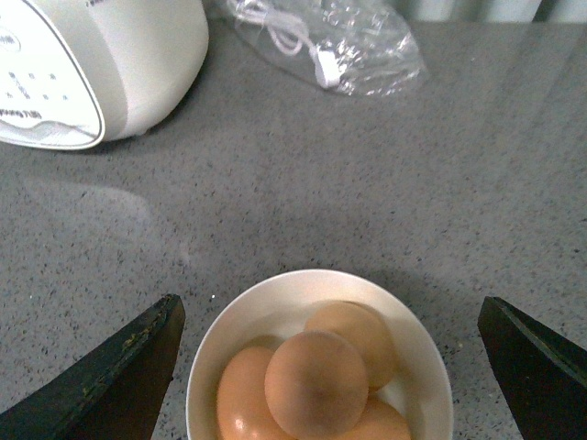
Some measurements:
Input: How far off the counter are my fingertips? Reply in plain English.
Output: The fingertips are 12.9 cm off the counter.
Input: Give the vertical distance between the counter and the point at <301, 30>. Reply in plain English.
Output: Relative to the counter, the height of the point at <301, 30> is 2.9 cm.
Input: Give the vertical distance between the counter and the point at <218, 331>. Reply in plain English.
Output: Measured up from the counter, the point at <218, 331> is at 4.6 cm.
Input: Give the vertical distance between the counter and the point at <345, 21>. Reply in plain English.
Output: Relative to the counter, the height of the point at <345, 21> is 5.4 cm.
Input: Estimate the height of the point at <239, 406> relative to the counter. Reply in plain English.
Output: Measured up from the counter, the point at <239, 406> is at 4.3 cm.
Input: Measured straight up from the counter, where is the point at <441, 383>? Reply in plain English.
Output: Relative to the counter, the height of the point at <441, 383> is 4.8 cm.
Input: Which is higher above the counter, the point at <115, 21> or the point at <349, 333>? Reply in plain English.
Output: The one that's higher is the point at <115, 21>.
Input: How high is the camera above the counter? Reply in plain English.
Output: The camera is 22.4 cm above the counter.
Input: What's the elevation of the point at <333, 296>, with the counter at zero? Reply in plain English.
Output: Relative to the counter, the height of the point at <333, 296> is 3.9 cm.
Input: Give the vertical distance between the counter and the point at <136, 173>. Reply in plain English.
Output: Relative to the counter, the height of the point at <136, 173> is 0.0 cm.
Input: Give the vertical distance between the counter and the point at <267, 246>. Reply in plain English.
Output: Measured up from the counter, the point at <267, 246> is at 0.0 cm.
